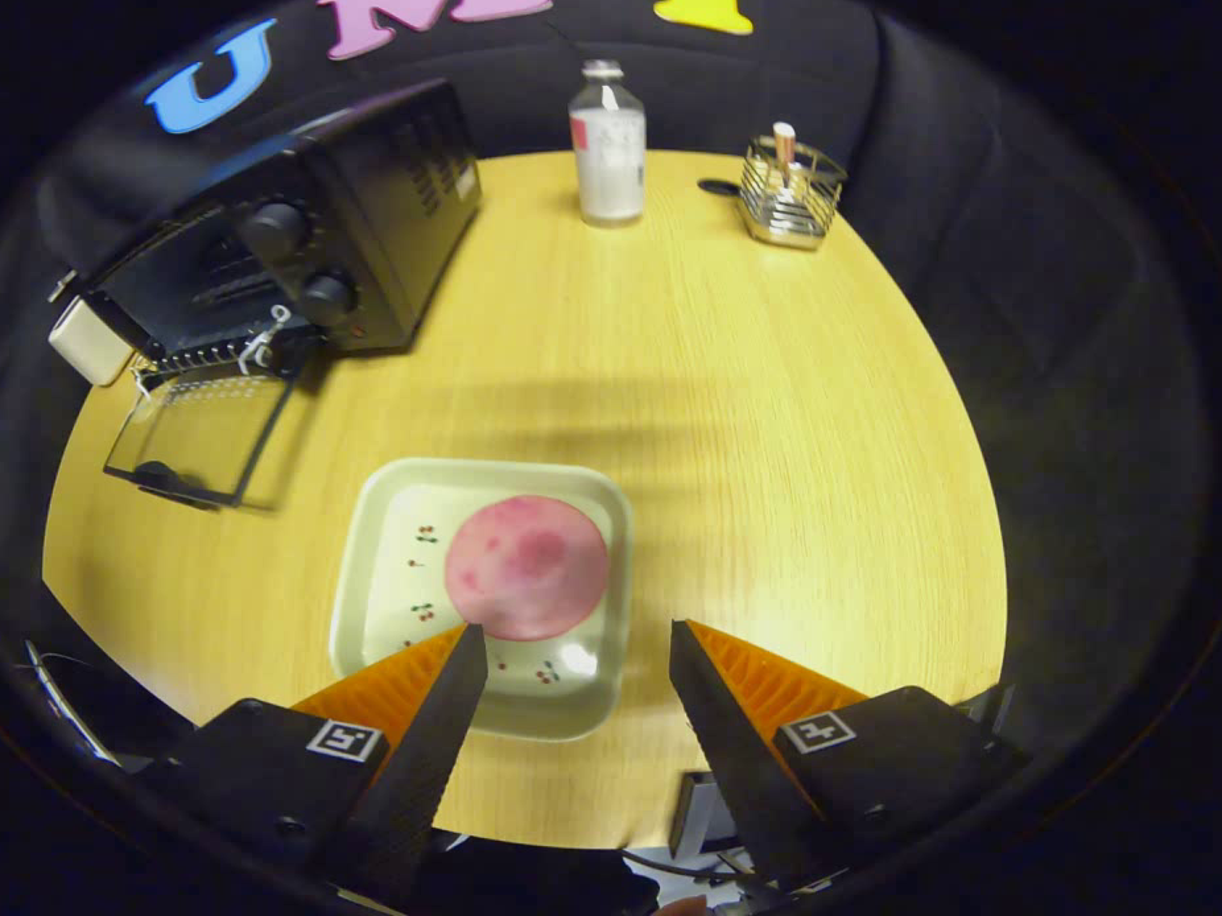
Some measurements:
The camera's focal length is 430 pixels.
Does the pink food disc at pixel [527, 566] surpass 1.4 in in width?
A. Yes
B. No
A.
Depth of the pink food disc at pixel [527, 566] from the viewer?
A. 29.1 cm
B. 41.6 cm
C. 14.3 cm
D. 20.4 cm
D.
